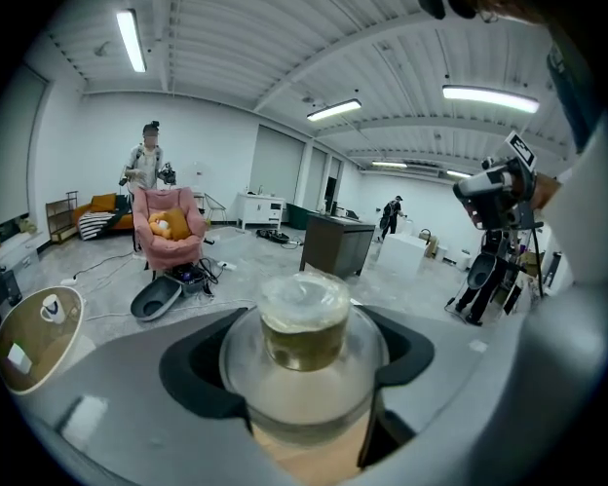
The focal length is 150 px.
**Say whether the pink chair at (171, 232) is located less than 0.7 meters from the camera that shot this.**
no

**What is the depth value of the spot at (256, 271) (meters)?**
1.691 meters, roughly.

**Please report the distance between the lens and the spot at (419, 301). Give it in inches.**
The spot at (419, 301) sits about 62.3 inches away.

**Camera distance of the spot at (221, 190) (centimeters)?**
That's 294.7 centimeters.

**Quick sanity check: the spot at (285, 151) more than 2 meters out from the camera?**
yes

